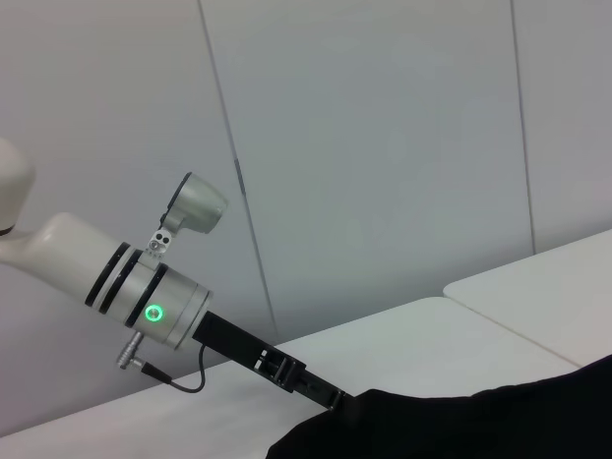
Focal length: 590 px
**In this picture, how far from the camera is the surface at (x=135, y=395)? Use m.**
Around 0.699m.

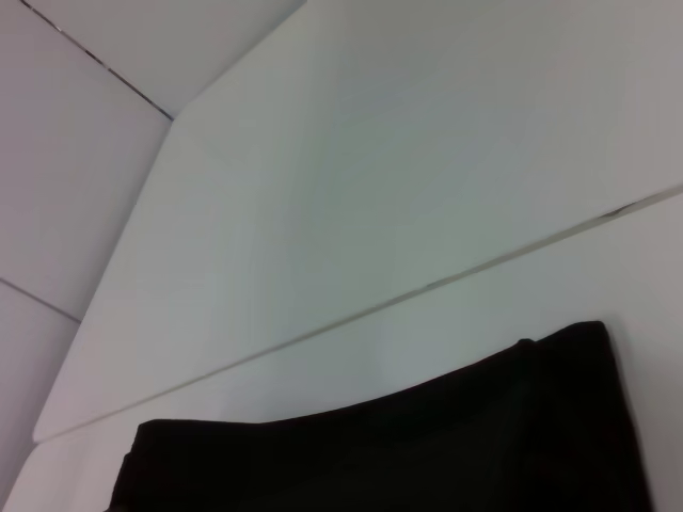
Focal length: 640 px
**In this picture, how far from the camera is the surface at (x=467, y=129)? Use m.**
Around 0.463m.

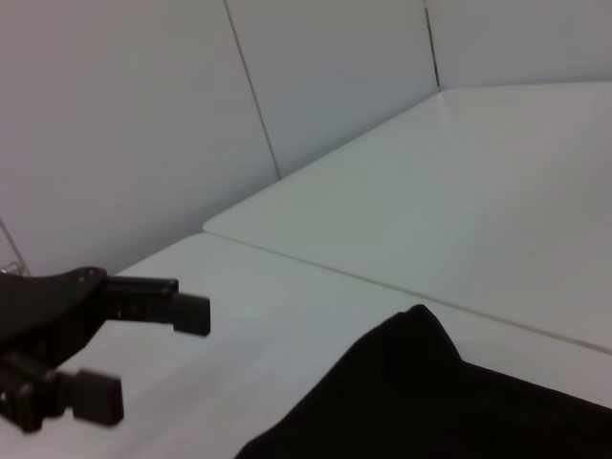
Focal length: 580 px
**In this picture, how far from the camera is the surface at (x=375, y=96)? Use m.**
Around 1.057m.

